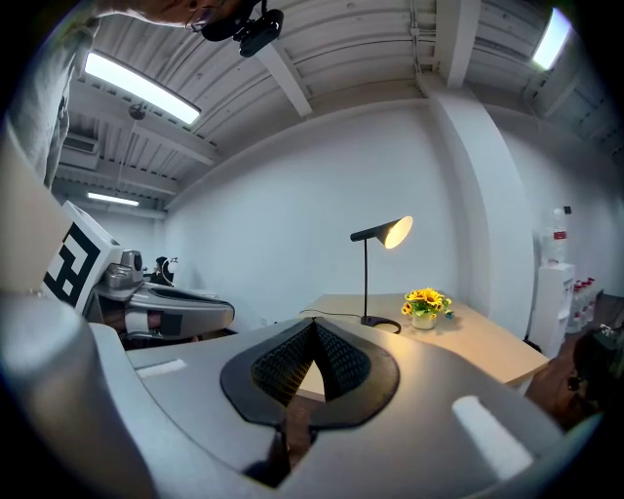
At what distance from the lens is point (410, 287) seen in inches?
39.60

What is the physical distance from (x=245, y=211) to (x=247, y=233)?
0.292 meters

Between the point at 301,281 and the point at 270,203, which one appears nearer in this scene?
the point at 301,281

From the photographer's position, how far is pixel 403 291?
3.375ft

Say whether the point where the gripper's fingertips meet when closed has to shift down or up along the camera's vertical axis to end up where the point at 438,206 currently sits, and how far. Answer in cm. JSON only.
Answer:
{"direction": "up", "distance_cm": 37.8}

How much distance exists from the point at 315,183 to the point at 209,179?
207.6cm

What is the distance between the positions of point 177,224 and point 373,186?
12.881 feet

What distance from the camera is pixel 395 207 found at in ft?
3.540

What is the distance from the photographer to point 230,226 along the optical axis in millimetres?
1824

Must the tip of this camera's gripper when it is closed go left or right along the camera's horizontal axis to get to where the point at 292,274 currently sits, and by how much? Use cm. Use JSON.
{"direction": "left", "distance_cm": 20.3}

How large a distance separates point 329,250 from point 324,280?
26.7 centimetres

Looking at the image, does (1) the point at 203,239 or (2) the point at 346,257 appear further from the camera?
(1) the point at 203,239

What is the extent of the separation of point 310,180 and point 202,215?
2039mm

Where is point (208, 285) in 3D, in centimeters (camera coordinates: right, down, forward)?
(-169.6, 61.6, 204.1)

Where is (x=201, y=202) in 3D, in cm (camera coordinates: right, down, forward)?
(-199.3, -79.9, 219.1)

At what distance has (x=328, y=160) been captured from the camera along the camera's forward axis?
1.314m

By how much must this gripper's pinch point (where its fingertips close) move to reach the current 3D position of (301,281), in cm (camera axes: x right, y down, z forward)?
(-10.3, 27.5, 127.8)

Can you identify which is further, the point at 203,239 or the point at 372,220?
the point at 203,239

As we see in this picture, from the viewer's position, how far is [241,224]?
1.738 m

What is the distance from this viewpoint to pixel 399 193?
1.065 m

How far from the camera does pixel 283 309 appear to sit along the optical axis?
1457 millimetres

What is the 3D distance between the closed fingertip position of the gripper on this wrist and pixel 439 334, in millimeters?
649

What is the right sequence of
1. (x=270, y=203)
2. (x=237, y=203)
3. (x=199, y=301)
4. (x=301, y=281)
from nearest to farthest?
(x=199, y=301) < (x=301, y=281) < (x=270, y=203) < (x=237, y=203)

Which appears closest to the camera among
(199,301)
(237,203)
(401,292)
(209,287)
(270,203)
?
(199,301)

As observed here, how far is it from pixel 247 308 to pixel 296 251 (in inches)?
39.95

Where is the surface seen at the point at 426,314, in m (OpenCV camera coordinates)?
(0.456, 0.271, 0.475)

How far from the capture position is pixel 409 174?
1028 mm
